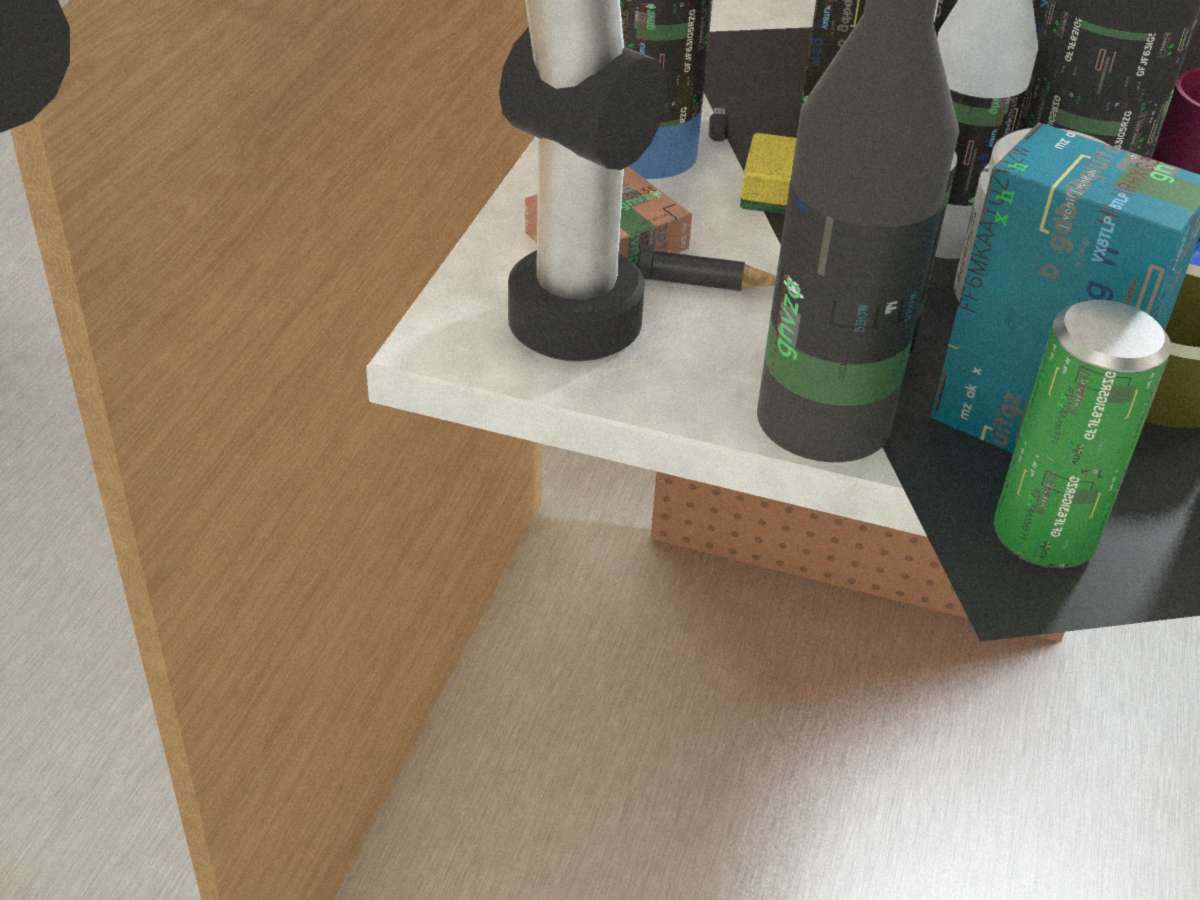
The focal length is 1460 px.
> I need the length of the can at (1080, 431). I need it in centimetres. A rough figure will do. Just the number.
14
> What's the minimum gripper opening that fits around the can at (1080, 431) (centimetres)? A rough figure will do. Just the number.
5
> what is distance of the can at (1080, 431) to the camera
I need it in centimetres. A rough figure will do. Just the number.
68
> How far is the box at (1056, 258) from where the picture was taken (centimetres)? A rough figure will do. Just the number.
73
